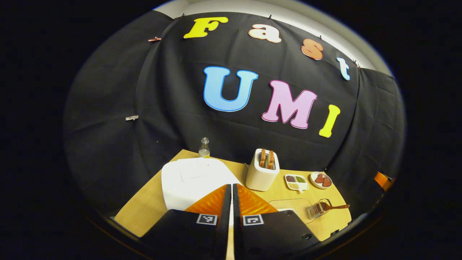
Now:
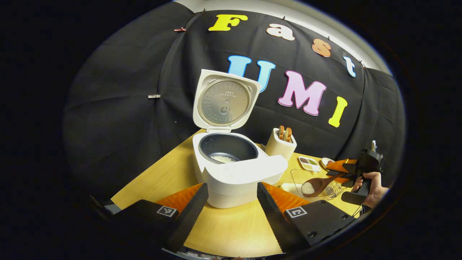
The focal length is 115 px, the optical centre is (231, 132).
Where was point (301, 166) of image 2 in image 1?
[286, 187]
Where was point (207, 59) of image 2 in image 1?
[182, 73]
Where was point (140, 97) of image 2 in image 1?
[119, 120]
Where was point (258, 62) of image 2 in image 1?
[238, 72]
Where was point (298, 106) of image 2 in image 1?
[284, 120]
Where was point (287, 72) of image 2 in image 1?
[272, 82]
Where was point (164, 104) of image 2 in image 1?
[143, 125]
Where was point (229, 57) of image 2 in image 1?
[205, 69]
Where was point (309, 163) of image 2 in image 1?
[296, 181]
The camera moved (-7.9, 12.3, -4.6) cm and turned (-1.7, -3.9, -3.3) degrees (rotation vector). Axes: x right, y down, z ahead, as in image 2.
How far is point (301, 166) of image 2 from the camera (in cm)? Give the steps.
Match in image 1: (286, 187)
Lens distortion: too large to triangulate
Depth by eye ≈ 56.4 cm
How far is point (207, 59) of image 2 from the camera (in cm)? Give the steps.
Match in image 1: (182, 73)
Lens distortion: too large to triangulate
Depth by eye ≈ 65.6 cm
